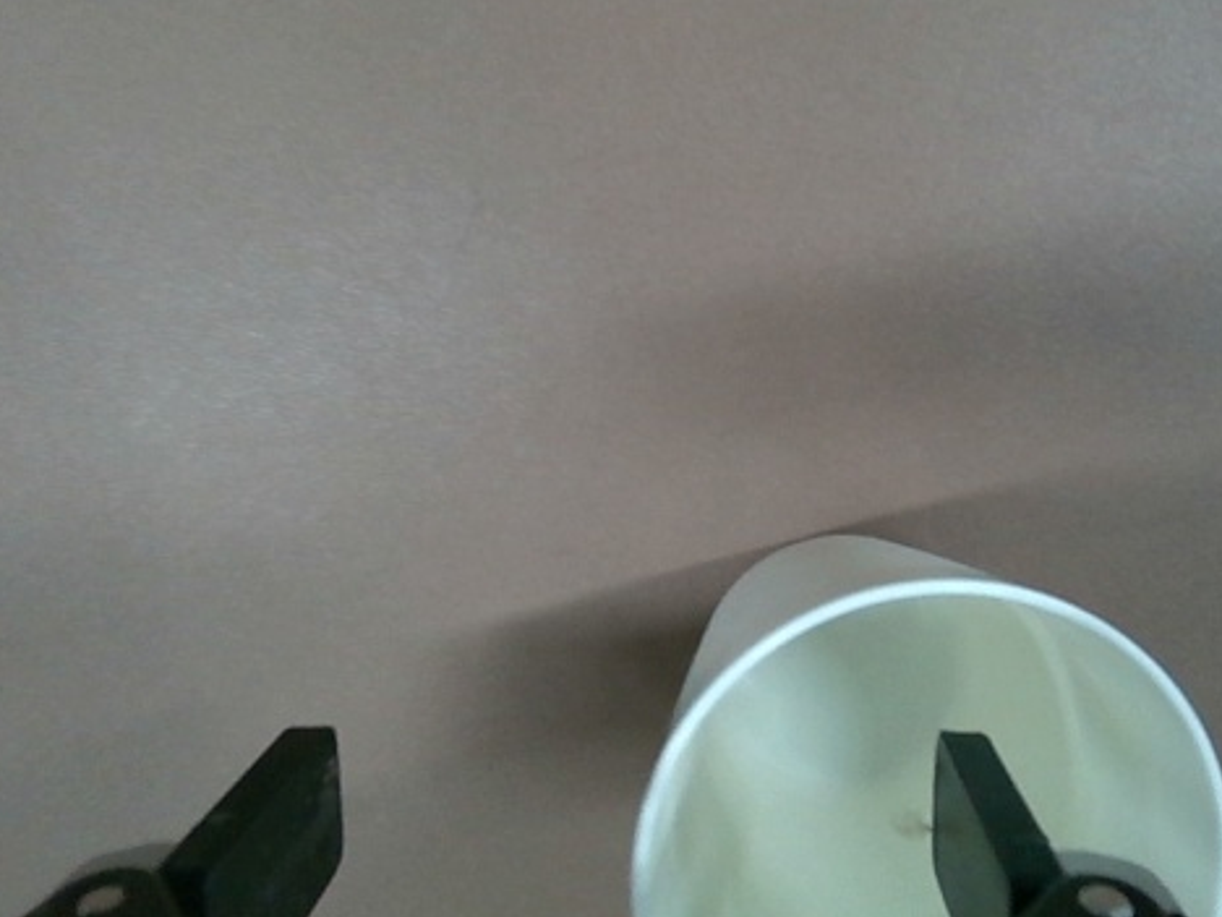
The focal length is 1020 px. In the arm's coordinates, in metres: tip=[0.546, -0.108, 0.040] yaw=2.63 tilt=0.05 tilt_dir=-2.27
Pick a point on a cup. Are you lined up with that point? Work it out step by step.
Cup: pixel (787, 902)
Spot straight below the gripper: (636, 788)
Error right in the picture ≈ 0.025 m
Error up in the picture ≈ -0.025 m
Picture right, in the arm's axes = (cos(yaw), sin(yaw)) = (cos(2.63), sin(2.63)) = (-0.872, 0.490)
Picture up, in the arm's axes = (-sin(yaw), cos(yaw)) = (-0.490, -0.872)
Move = error right · picture right + error up · picture up = 0.025 · (-0.872, 0.490) + (-0.025) · (-0.490, -0.872) = (-0.010, 0.034) m
Goal = tip + move = (0.546, -0.108) + (-0.010, 0.034) = (0.536, -0.074) m
Length of the move = √((-0.010)² + 0.034²) = 0.035 m
Lined up (within 0.02 m)? 0.035 ≥ 0.02, so no
